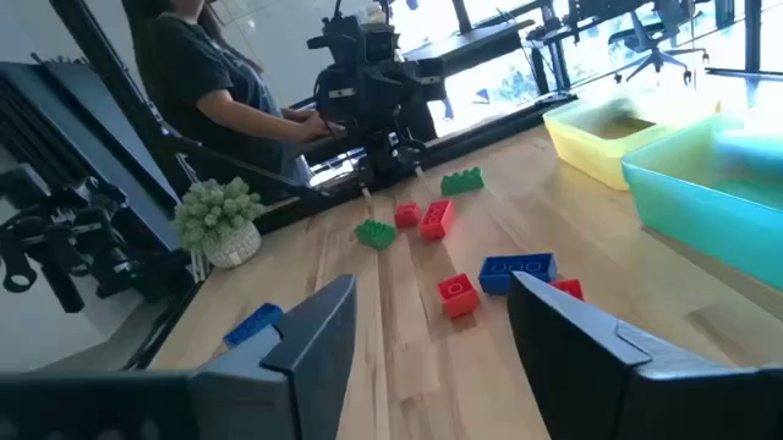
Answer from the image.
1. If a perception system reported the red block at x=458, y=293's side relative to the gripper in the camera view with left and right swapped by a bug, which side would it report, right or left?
left
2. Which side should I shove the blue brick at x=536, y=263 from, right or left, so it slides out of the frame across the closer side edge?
left
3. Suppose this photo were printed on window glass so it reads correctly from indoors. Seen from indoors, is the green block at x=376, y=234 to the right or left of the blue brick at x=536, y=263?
left
